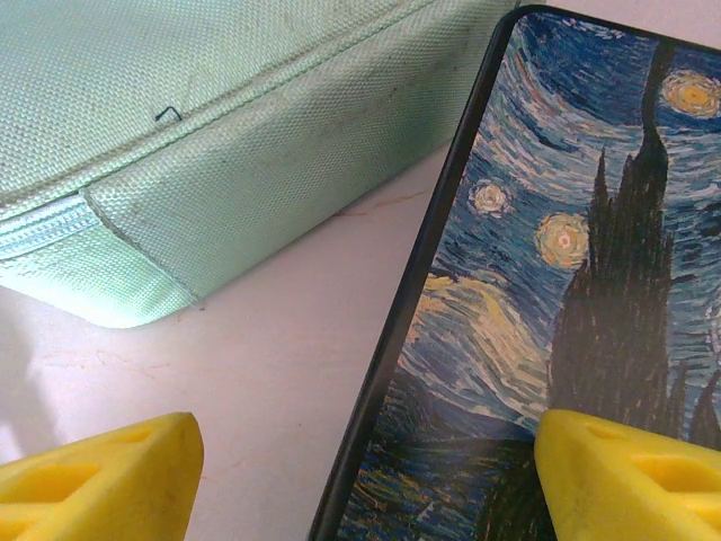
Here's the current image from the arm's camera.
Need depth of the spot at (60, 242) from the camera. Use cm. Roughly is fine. 12 centimeters
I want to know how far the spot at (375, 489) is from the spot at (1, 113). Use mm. 135 millimeters
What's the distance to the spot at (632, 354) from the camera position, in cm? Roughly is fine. 10 centimeters
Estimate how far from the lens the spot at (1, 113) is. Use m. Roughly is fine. 0.12 meters
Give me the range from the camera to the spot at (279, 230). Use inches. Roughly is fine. 7 inches
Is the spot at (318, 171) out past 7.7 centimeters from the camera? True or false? True
